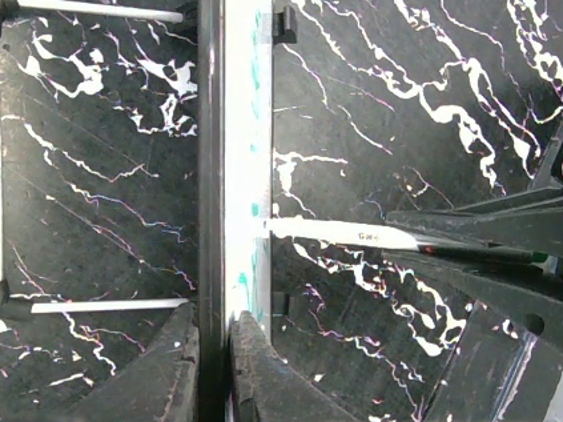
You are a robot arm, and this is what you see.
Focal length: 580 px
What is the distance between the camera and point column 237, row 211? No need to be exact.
Roughly 14 centimetres.
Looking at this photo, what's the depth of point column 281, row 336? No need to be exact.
Roughly 35 centimetres.
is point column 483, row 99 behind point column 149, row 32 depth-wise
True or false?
True.
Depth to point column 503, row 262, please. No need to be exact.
Roughly 26 centimetres.
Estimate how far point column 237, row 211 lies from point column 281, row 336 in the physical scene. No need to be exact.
Roughly 23 centimetres.
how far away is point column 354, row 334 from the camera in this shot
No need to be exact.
Roughly 38 centimetres.
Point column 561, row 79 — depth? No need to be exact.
Roughly 51 centimetres.
